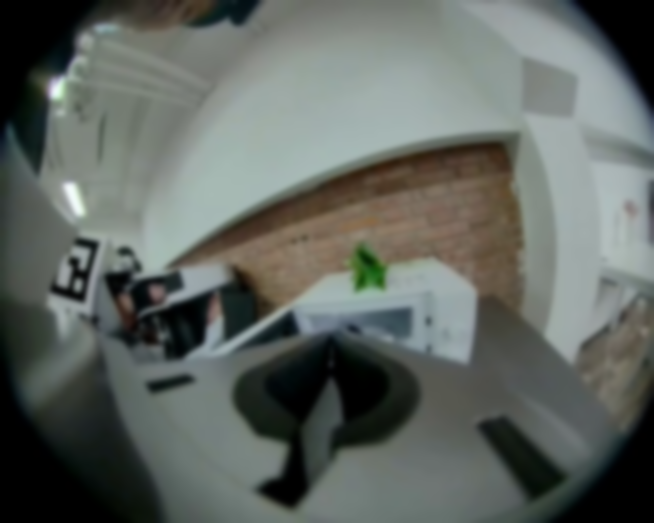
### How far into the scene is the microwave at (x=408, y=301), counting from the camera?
about 0.295 m

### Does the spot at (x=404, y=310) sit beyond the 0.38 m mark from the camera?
yes

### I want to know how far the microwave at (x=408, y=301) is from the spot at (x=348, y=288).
about 0.170 m

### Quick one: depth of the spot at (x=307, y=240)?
about 0.790 m

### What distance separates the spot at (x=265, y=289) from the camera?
about 0.970 m

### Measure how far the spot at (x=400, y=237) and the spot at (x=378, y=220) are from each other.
about 0.120 m

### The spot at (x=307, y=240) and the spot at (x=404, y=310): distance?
about 0.554 m

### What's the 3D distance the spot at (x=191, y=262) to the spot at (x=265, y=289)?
about 1.177 m

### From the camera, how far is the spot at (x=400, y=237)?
about 0.627 m

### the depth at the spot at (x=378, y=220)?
about 0.647 m

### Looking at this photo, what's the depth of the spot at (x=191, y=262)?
about 1.364 m

